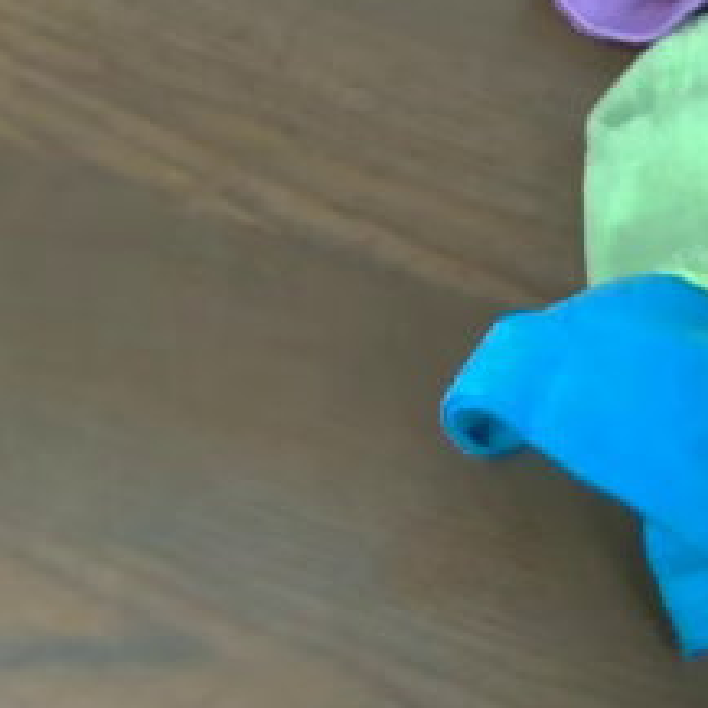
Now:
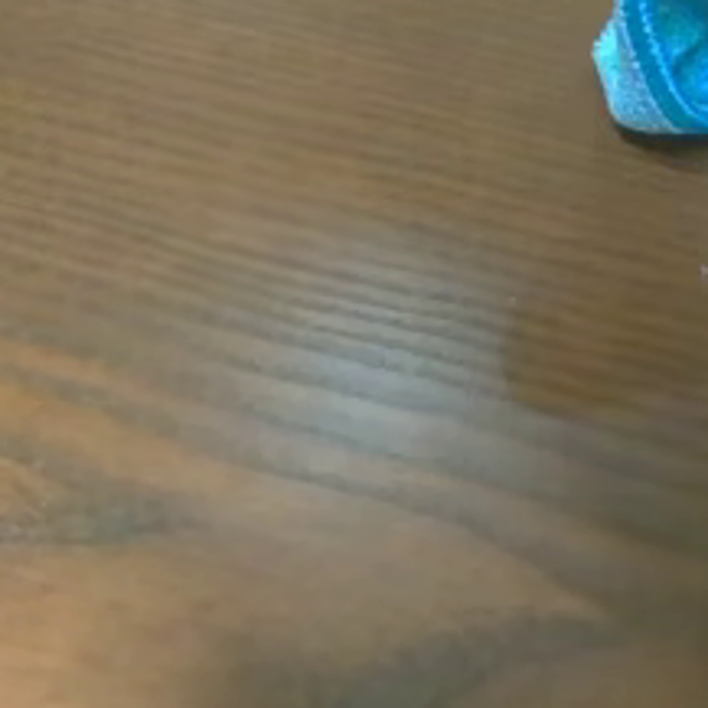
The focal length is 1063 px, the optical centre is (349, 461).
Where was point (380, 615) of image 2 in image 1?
[296, 707]
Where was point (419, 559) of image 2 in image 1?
[318, 680]
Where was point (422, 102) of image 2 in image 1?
[351, 409]
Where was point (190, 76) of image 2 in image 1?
[223, 386]
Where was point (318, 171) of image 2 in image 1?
[288, 452]
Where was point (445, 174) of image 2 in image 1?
[358, 457]
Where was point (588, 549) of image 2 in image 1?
[404, 680]
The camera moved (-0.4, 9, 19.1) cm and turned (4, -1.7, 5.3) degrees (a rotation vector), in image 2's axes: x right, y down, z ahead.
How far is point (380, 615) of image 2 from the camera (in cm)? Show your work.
Same point in image 1: (296, 707)
Lens distortion: small
Corrected for the turn = (296, 707) rotated by (-4, 1.7, -5.3) degrees = (354, 789)
Shift in y = 789 - 615 = 174 px
Pixels from centre = 789 - 461 = 328 px
Depth = (focal length * move down - pixels from centre * move ahead) / shift = (1063 * 9 - 328 * 19.1) / 174 = (9567 - 6264.8) / 174 = 3302.2 / 174 = 19.0 cm
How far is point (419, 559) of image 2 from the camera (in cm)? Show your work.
Same point in image 1: (318, 680)
Lens distortion: small
Corrected for the turn = (318, 680) rotated by (-4, 1.7, -5.3) degrees = (373, 759)
Shift in y = 759 - 559 = 200 px
Pixels from centre = 759 - 461 = 298 px
Depth = (focal length * move down - pixels from centre * move ahead) / shift = (1063 * 9 - 298 * 19.1) / 200 = (9567 - 5691.8) / 200 = 3875.2 / 200 = 19.4 cm
